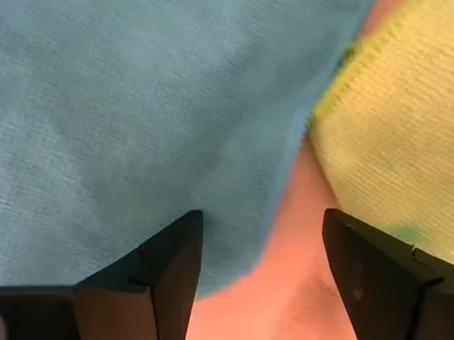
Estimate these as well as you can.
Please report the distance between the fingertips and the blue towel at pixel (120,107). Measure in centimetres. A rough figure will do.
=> My estimate: 6cm.
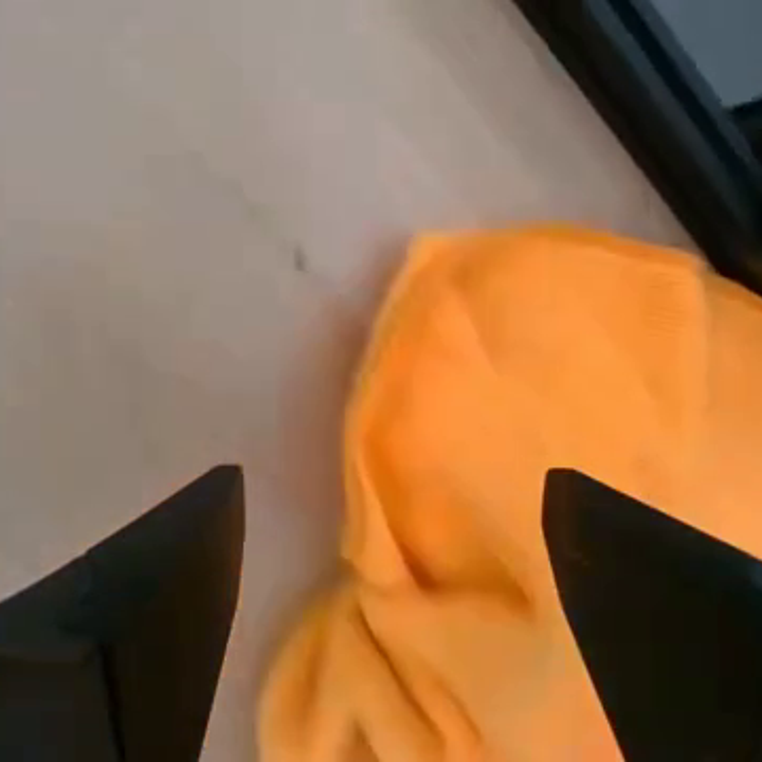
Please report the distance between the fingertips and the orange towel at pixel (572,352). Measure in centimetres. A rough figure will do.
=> My estimate: 11cm.
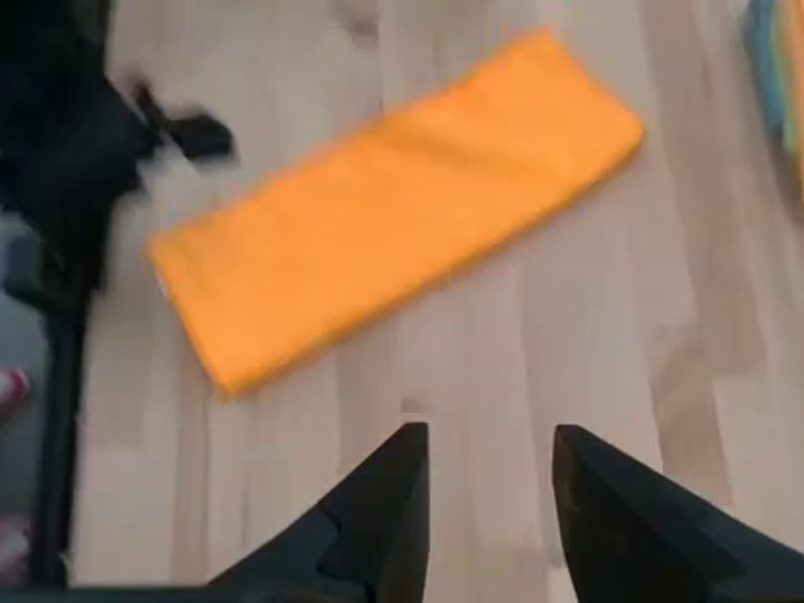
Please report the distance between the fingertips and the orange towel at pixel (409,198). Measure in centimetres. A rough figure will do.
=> My estimate: 43cm.
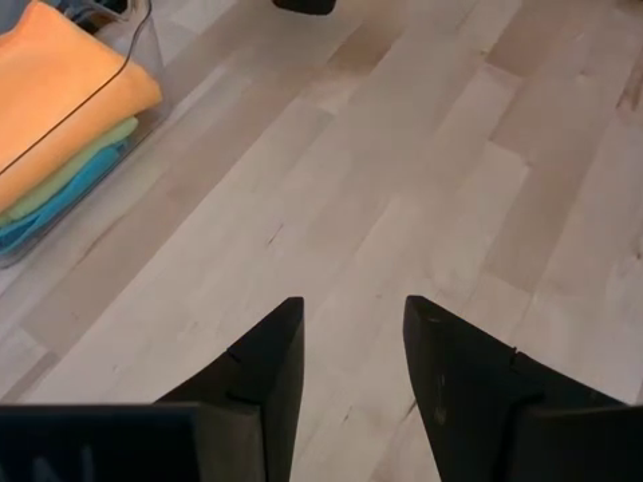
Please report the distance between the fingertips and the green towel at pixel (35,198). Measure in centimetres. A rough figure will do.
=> My estimate: 33cm.
